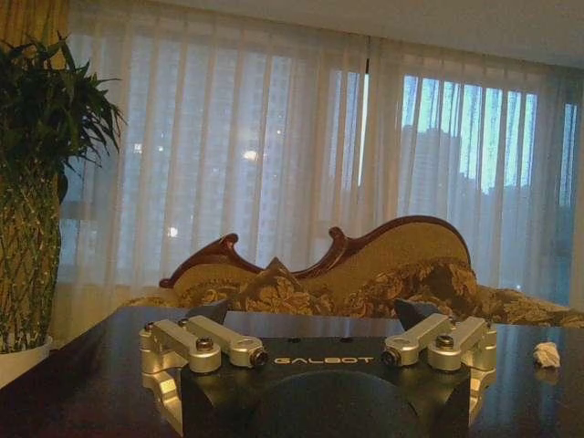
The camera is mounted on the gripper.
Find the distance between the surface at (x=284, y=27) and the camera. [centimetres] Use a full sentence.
Relative to the camera, the surface at (x=284, y=27) sits at a depth of 246.5 centimetres.
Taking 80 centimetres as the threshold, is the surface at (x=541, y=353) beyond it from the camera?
No.
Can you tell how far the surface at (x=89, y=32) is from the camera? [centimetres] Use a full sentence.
The surface at (x=89, y=32) sits 229.0 centimetres from the camera.
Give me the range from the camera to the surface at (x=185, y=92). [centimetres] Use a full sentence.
The z-distance from the camera to the surface at (x=185, y=92) is 237.7 centimetres.
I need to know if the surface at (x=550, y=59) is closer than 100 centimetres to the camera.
No.
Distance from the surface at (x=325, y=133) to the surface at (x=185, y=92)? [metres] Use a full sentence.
The distance of the surface at (x=185, y=92) from the surface at (x=325, y=133) is about 0.981 metres.
